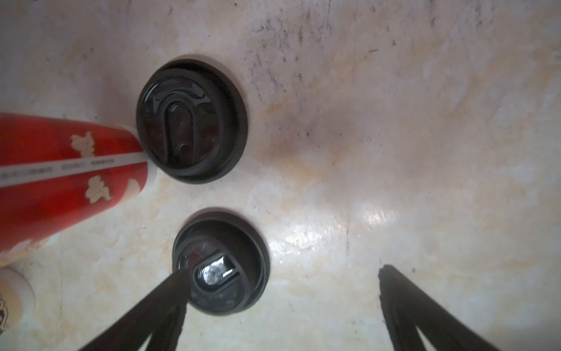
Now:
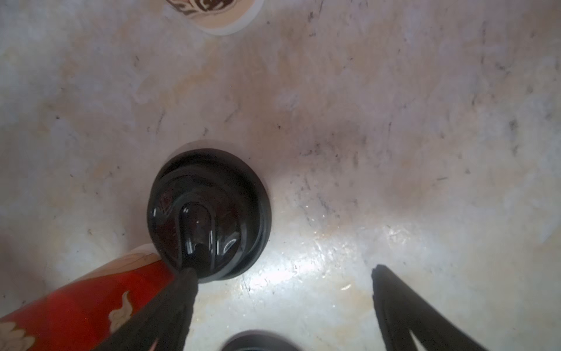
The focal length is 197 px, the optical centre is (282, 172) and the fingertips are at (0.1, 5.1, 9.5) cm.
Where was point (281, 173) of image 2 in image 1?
[236, 49]
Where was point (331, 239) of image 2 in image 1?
[279, 114]
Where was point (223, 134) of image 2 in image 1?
[186, 12]
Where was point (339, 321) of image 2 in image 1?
[285, 193]
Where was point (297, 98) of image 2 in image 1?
out of view
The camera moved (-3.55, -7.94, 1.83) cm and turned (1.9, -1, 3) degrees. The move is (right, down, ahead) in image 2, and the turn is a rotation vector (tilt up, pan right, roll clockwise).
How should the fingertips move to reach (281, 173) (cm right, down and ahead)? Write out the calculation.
Same point in image 1: (236, 49)
Lens distortion: small, but non-square pixels can throw off triangulation
Estimated depth ≈ 13.3 cm
Right of the camera = (x - centre x) × depth / focal length = (281 - 282) × 13.3 / 197 = -0.1 cm
Down from the camera = (y - centre y) × depth / focal length = (173 - 172) × 13.3 / 197 = 0.1 cm
From the fingertips = (right, down, depth) - fingertips = (-0.1, 0.1, 13.3) - (0.1, 5.1, 9.5) = (-0.2, -5.0, 3.8) cm
Between the fingers? no
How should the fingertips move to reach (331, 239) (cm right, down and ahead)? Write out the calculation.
Same point in image 1: (279, 114)
Lens distortion: small, but non-square pixels can throw off triangulation
Estimated depth ≈ 13.4 cm
Right of the camera ≈ 3.3 cm
Down from the camera ≈ 4.2 cm
From the fingertips = (right, down, depth) - fingertips = (3.3, 4.2, 13.4) - (0.1, 5.1, 9.5) = (3.2, -0.9, 3.9) cm
Between the fingers? no
